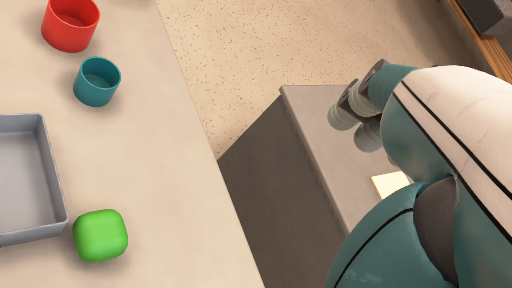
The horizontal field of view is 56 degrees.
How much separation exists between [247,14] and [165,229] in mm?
2140

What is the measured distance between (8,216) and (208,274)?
349mm

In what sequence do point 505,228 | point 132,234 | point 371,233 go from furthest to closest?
1. point 132,234
2. point 371,233
3. point 505,228

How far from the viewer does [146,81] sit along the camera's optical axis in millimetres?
1037

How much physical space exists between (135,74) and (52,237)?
1.308ft

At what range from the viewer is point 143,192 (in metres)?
0.900

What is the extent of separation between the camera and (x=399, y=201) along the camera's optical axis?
0.091 metres

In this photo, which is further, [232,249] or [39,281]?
[232,249]

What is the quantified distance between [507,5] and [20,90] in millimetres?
3154

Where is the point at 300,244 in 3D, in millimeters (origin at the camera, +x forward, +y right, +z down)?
(1666, 153, 346)

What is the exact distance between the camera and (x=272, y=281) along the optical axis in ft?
5.918

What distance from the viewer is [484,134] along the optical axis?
0.085m

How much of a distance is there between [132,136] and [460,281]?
91.5cm

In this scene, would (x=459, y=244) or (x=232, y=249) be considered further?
(x=232, y=249)

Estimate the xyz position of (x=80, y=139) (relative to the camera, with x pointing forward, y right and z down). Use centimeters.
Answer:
(88.7, -32.1, -0.8)

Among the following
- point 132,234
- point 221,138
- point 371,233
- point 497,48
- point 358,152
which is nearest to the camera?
point 371,233

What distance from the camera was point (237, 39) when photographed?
265.6 cm

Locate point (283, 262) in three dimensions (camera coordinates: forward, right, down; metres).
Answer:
(1.745, 0.099, 0.427)

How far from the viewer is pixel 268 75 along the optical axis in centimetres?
263.8

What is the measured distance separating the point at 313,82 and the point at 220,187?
6.300ft

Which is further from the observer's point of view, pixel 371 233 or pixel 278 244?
pixel 278 244

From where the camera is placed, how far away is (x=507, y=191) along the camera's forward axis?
7.0 cm

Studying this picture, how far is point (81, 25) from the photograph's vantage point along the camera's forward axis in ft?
3.314
